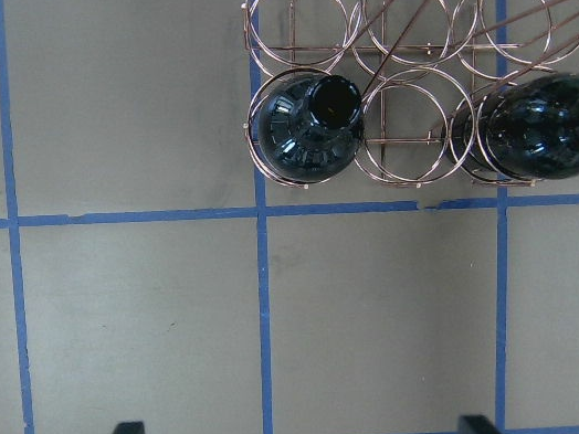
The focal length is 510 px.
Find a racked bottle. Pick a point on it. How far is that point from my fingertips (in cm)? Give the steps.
Where the fingertips would meet: pixel (298, 430), depth: about 16.0 cm
Racked bottle: pixel (309, 125), depth: about 25.0 cm
Forward = object depth - fingertip depth = 25.0 - 16.0 = 9.0 cm
Right of the fingertips: about 1.2 cm
Down from the fingertips: about -11.6 cm
Straight-line distance = sqrt(forward^2 + right^2 + down^2) = sqrt(9.0^2 + 1.2^2 + (-11.6)^2) = 14.7 cm
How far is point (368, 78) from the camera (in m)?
0.491
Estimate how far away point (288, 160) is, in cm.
33.2
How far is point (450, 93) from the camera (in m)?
0.491
